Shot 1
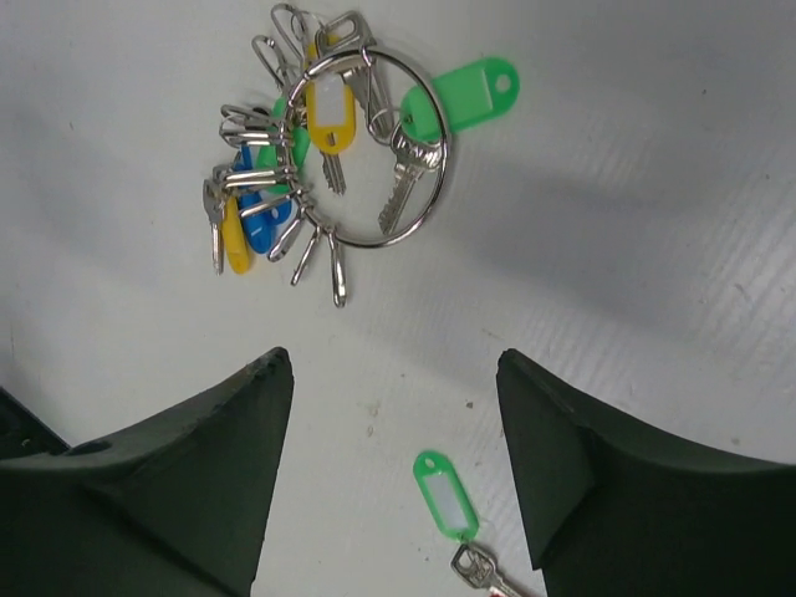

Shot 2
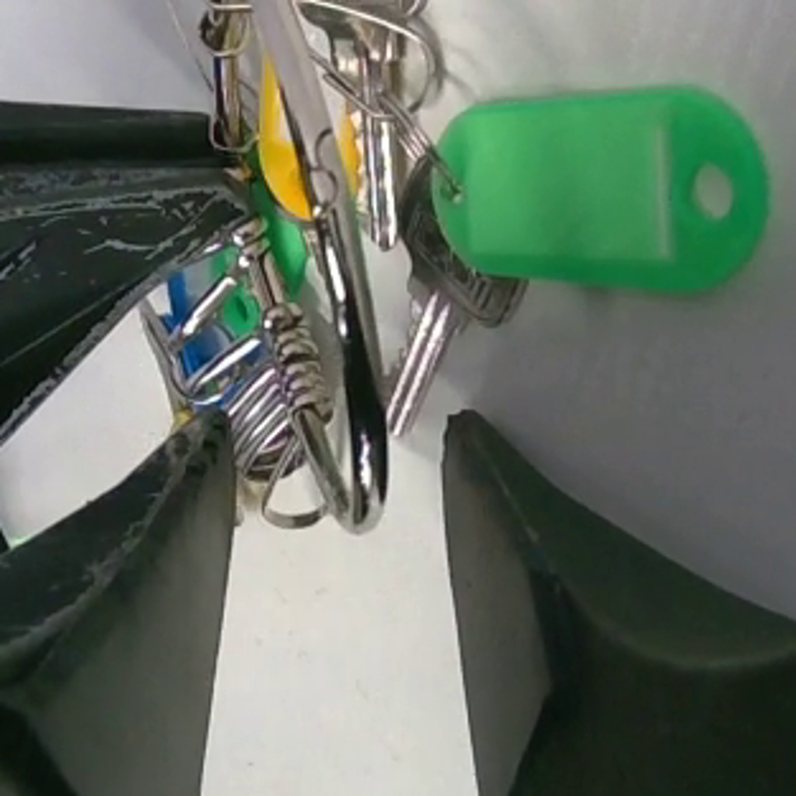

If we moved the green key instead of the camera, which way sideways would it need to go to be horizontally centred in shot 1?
right

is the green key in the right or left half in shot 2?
right

